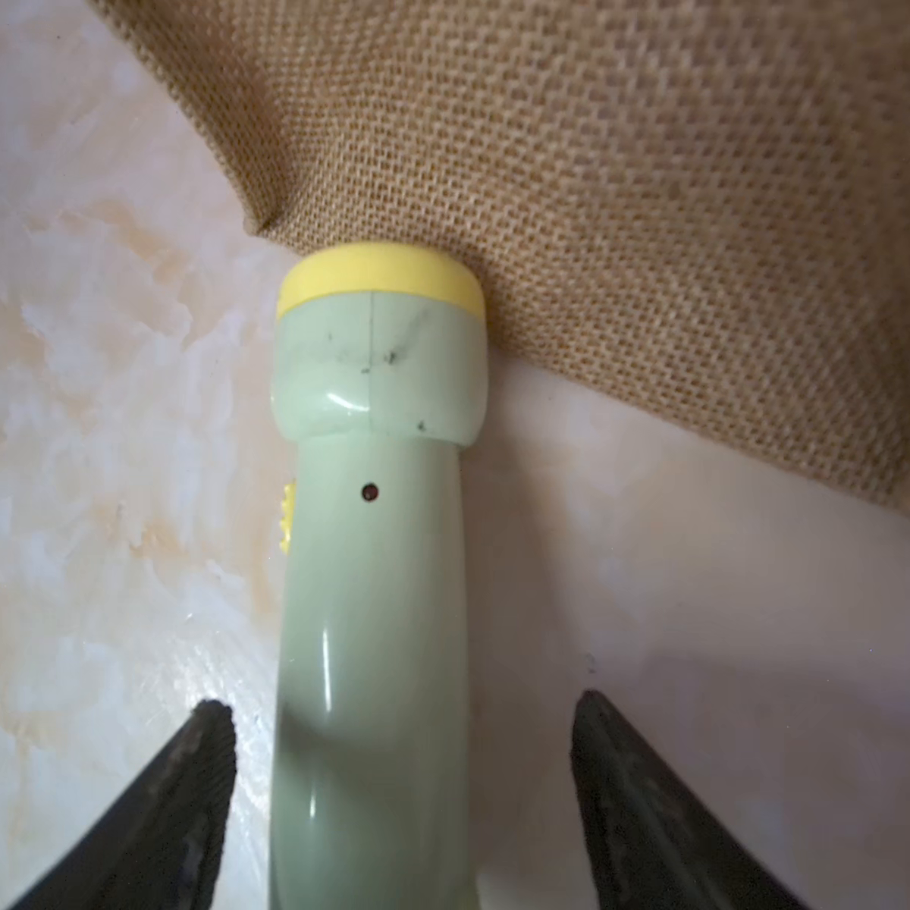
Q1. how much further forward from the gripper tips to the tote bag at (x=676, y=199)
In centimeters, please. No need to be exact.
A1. 3 cm

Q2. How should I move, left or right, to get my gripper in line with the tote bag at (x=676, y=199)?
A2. Right

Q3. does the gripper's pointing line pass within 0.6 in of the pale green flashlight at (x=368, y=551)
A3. No

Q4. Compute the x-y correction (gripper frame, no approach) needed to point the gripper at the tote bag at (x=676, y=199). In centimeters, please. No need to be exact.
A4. Right: 4 cm, then up: 8 cm

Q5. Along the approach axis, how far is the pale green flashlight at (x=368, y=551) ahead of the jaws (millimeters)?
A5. 10 mm

